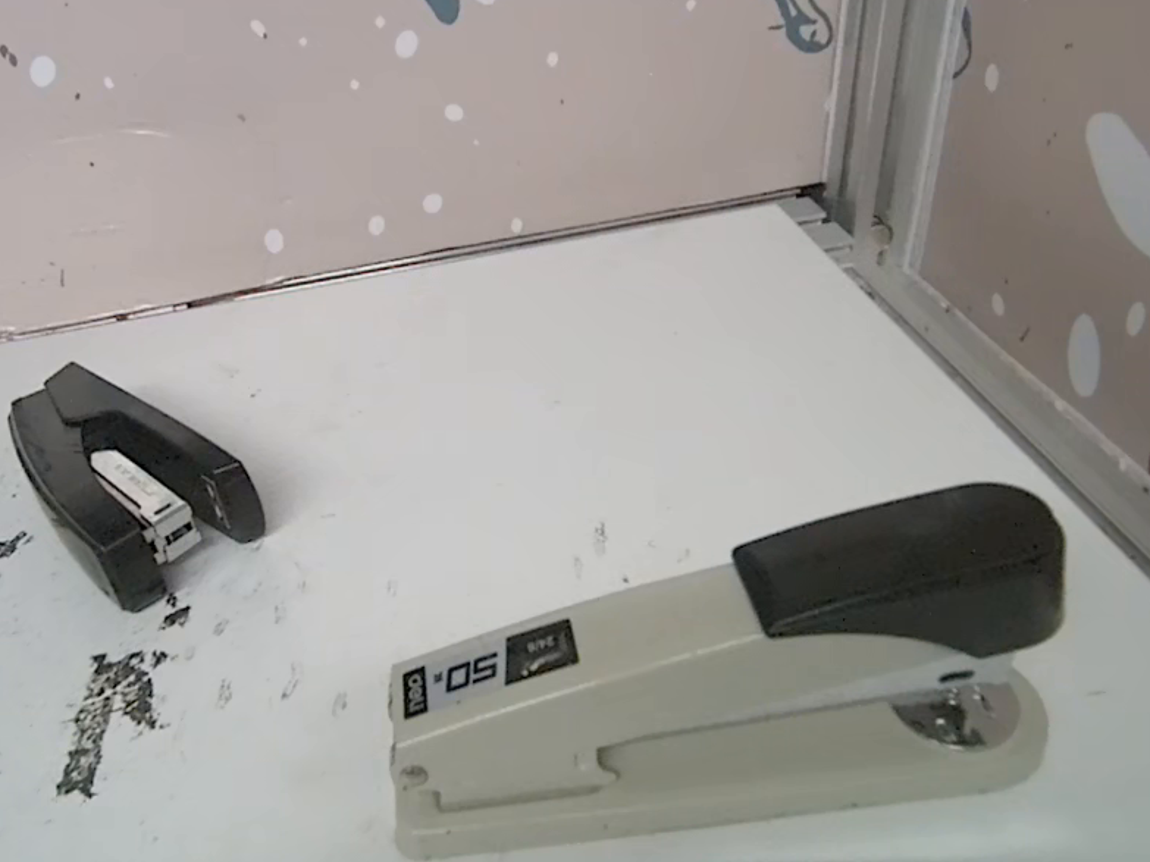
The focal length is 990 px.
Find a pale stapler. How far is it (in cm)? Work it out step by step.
Pixel: (795, 680)
Edge pixels: (391, 710), (1055, 629)
Apparent span = sqrt((1055 - 391)^2 + (710 - 629)^2) = 669 px
Real span: about 14.0 cm
Depth = focal length * real span / apparent span = 990 * 14.0 / 669 = 20.7 cm
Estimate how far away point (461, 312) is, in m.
0.41
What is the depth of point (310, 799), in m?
0.24
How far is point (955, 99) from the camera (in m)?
0.44
